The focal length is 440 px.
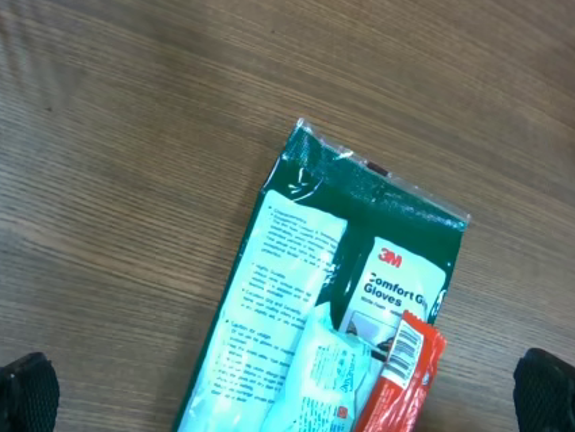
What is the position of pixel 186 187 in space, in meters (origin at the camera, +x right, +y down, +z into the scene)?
(-0.057, -0.016, 0.249)

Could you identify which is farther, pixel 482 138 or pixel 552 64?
pixel 552 64

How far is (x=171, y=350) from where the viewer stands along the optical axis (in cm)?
23.3

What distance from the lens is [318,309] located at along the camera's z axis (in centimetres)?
24.8

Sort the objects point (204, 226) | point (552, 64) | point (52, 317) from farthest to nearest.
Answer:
point (552, 64) → point (204, 226) → point (52, 317)

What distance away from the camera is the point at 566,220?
0.343 meters

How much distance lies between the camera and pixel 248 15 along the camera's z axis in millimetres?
277

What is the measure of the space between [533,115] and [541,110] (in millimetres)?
11

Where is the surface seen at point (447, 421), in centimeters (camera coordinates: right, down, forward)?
(10.4, 13.4, 28.3)

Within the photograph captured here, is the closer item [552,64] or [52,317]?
[52,317]

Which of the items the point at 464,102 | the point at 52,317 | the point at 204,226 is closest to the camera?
the point at 52,317

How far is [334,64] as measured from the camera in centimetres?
29.3

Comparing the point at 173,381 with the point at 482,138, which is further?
the point at 482,138

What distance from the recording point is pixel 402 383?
0.226 meters

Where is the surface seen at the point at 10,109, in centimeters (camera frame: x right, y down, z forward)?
(-14.3, -5.5, 22.5)

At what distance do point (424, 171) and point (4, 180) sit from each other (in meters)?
0.252

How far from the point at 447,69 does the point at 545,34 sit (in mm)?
115

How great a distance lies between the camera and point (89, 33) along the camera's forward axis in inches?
9.59

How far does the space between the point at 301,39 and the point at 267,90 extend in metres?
0.044

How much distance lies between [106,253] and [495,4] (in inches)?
13.58

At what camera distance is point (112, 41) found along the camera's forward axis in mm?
247

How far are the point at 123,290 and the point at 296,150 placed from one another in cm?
12.5

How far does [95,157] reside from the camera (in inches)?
9.26
